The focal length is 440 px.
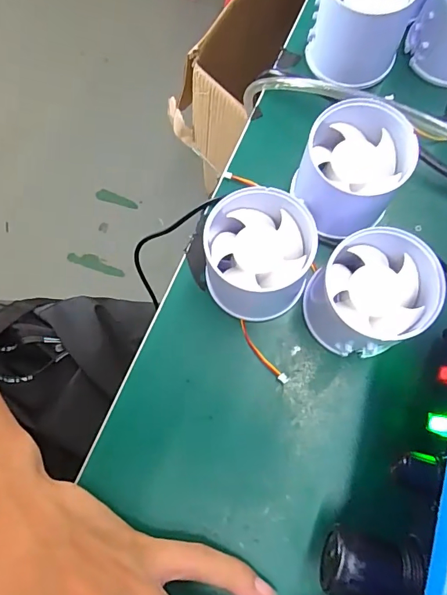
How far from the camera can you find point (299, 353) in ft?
0.779

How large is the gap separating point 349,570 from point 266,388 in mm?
88

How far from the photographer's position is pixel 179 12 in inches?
52.16

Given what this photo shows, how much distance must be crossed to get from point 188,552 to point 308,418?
0.283 feet

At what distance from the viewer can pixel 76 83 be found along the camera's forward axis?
1.638 meters

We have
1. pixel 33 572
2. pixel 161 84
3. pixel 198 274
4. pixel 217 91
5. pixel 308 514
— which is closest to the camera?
pixel 33 572

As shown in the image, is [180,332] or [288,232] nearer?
[288,232]

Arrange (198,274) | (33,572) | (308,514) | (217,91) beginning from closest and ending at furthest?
(33,572) < (308,514) < (198,274) < (217,91)

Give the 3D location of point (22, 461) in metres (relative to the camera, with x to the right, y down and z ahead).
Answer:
(-0.099, 0.080, 0.213)

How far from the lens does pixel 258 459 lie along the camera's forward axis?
22.3 cm

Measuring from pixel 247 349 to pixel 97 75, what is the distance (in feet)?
5.572

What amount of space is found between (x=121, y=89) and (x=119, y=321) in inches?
58.40

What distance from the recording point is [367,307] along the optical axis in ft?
0.667

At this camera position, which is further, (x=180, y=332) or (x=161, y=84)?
(x=161, y=84)

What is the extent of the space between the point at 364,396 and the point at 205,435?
8.6 cm

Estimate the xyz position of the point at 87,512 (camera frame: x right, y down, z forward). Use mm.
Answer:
(-65, 102, 206)

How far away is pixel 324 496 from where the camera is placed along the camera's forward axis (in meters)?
0.219

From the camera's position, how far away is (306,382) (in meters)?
0.233

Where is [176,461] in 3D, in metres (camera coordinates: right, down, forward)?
(-0.024, 0.086, 0.227)

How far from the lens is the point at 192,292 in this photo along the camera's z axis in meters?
0.247

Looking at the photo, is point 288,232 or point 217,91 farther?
point 217,91

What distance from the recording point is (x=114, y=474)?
22.6cm

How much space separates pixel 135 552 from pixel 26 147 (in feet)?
6.070
